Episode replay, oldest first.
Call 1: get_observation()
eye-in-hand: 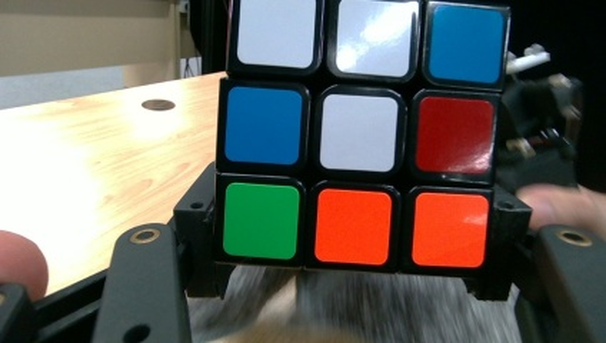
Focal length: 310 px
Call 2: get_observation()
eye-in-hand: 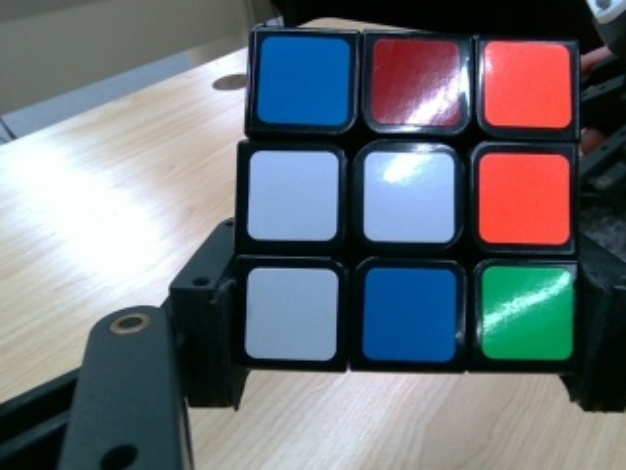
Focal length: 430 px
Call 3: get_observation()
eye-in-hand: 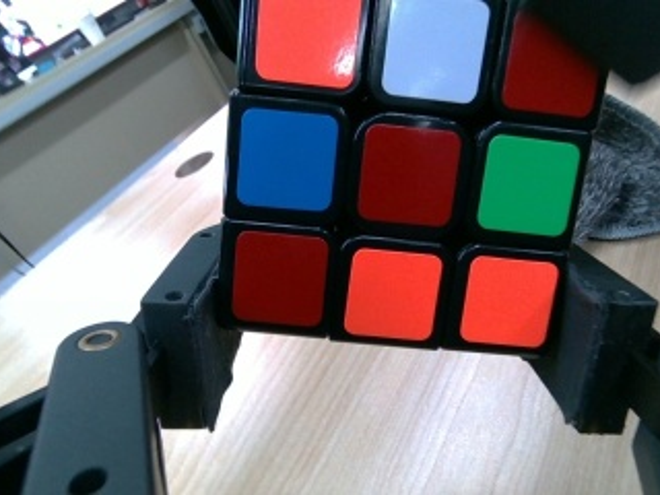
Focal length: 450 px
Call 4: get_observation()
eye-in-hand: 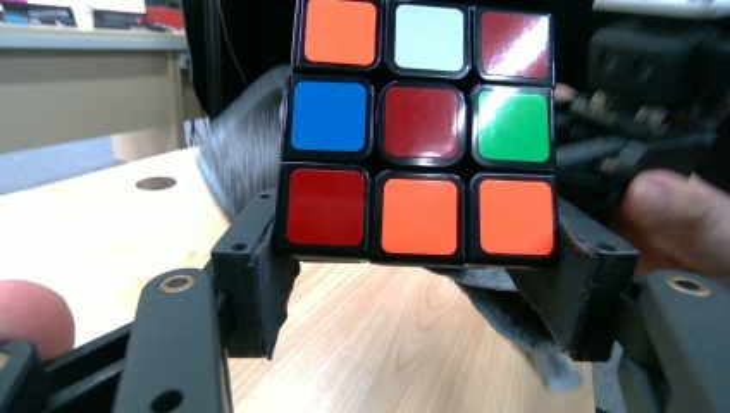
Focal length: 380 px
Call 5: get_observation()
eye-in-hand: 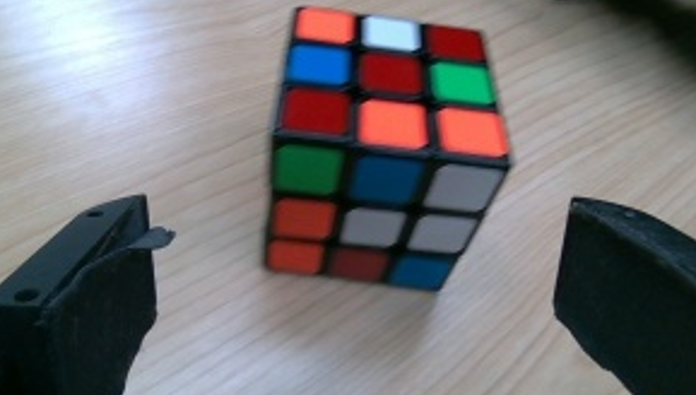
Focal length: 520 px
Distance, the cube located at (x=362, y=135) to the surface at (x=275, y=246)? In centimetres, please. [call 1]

3.3

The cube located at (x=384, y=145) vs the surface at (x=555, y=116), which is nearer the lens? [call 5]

cube located at (x=384, y=145)

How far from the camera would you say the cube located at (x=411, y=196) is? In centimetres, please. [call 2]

7.8

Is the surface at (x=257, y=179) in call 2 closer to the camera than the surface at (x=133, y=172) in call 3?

Yep

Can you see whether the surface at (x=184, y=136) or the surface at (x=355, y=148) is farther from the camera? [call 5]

surface at (x=184, y=136)

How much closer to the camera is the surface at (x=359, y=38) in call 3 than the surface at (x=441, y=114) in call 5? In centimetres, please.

5.8

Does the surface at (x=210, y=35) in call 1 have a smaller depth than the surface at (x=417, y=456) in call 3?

Nope

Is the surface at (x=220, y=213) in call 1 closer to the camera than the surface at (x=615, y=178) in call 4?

Yep

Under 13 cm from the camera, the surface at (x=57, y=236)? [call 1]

Nope

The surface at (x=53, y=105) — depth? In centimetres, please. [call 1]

42.5

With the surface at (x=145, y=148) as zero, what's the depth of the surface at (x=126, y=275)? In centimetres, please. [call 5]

-10.0

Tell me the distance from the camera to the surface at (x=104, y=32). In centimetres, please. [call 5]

22.2

